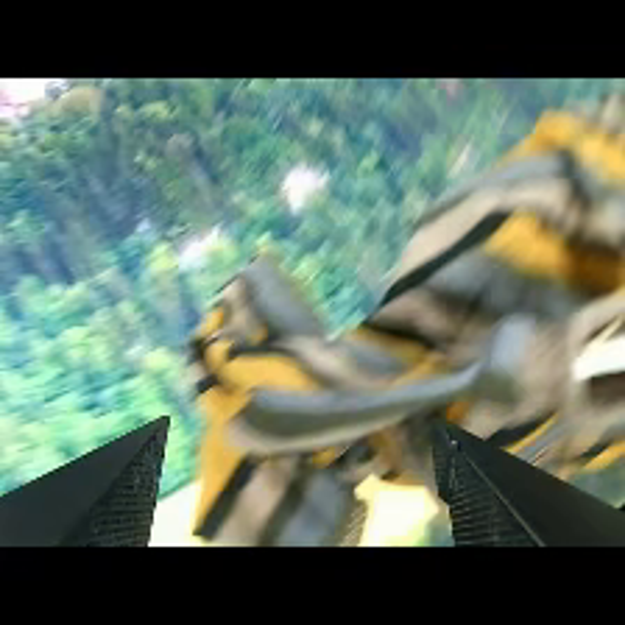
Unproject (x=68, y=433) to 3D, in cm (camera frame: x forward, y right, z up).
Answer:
(43.3, -14.5, -7.1)

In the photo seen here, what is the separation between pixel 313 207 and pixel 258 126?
75 mm

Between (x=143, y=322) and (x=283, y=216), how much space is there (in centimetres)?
12.8

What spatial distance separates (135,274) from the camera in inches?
18.28

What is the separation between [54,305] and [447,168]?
312 millimetres

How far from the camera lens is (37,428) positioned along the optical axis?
0.432 m

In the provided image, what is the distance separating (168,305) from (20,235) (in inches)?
4.36

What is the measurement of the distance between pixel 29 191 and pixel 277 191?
175 mm

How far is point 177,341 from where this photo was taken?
1.503 ft

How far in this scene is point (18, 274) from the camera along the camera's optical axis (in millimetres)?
450

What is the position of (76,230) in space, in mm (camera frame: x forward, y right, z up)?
(464, -149, 66)

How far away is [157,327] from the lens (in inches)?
18.05

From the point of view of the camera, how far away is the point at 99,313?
45.3 cm

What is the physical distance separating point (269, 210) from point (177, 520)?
22.6 centimetres

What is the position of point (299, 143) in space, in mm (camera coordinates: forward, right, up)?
(509, 6, 138)

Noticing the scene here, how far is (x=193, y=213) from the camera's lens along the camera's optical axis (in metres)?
0.482

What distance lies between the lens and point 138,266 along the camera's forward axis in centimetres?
46.6

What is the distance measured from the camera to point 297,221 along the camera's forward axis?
49.4cm
